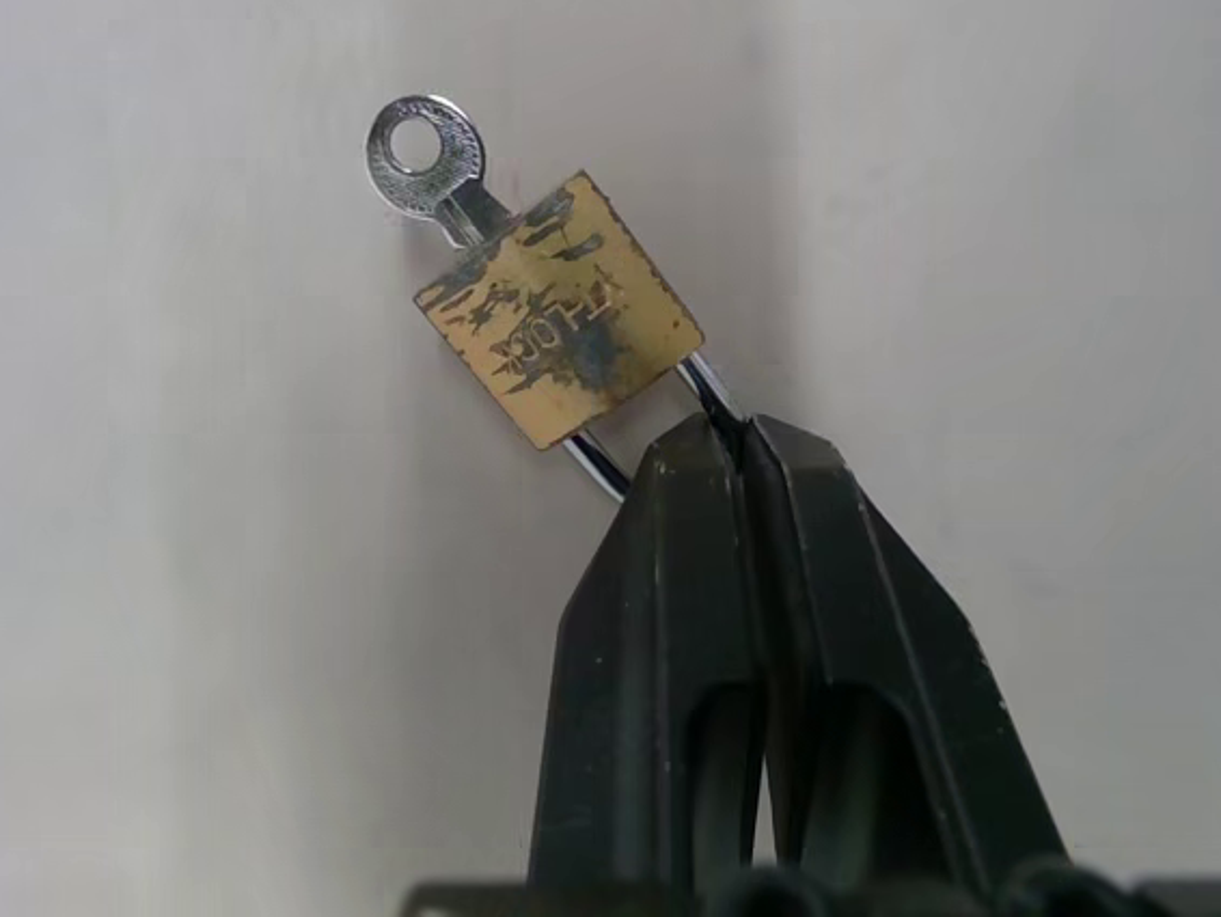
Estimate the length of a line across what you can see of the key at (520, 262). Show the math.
Physical span ≈ 4.5 cm
Edges: (402, 100), (621, 402)
Apparent span = sqrt((621 - 402)^2 + (402 - 100)^2) = 373 px
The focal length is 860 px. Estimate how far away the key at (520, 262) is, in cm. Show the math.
Distance = focal length * physical span / apparent span = 860 * 4.5 / 373 = 10.4 cm
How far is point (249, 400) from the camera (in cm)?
10.1
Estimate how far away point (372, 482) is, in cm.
10.1
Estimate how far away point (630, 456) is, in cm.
10.5
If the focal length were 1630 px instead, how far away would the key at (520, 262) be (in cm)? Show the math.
Distance = focal length * physical span / apparent span = 1630 * 4.5 / 373 = 19.7 cm
